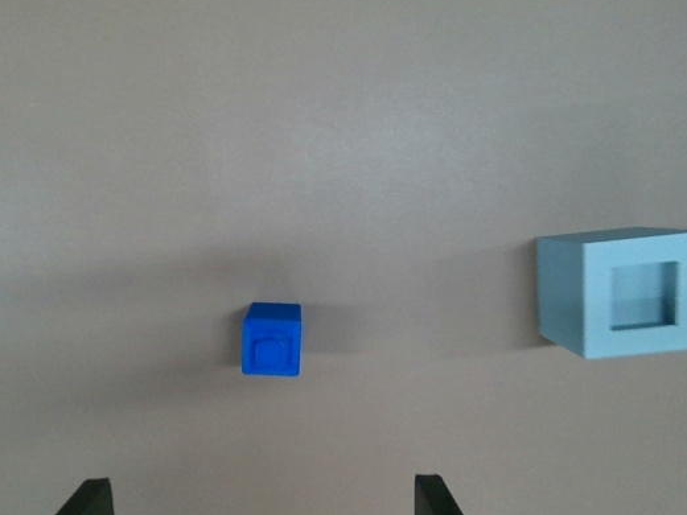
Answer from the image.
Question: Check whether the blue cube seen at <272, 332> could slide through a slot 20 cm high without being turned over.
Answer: Yes.

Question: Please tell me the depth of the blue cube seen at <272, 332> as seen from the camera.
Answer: 39.3 cm.

